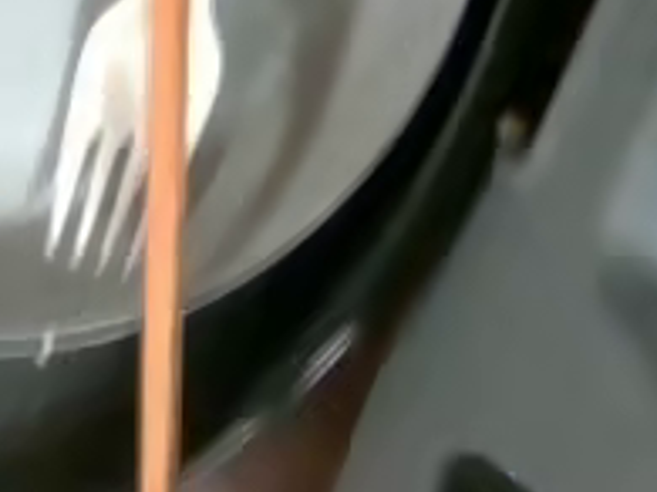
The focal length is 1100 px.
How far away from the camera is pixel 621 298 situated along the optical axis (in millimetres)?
162

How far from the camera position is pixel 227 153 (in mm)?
213

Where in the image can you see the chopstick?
[170, 8]

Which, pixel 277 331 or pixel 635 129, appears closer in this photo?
pixel 635 129

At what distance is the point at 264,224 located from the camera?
8.12 inches

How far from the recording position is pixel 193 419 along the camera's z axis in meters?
0.228

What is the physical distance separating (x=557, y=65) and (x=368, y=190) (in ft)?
0.132

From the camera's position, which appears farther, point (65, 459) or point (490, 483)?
point (65, 459)

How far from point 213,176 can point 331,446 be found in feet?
0.232

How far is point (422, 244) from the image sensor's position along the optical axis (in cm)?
21.2

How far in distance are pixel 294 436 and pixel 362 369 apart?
23 mm

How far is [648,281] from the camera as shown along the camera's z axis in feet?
0.528

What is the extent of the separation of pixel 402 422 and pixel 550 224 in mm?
58

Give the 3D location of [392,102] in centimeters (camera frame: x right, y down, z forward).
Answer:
(1.1, -2.5, 19.6)

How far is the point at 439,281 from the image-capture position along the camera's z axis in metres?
0.218

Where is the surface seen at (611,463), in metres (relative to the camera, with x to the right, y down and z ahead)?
(0.035, 0.027, 0.154)

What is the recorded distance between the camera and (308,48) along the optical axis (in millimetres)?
205

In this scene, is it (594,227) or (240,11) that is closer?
(594,227)
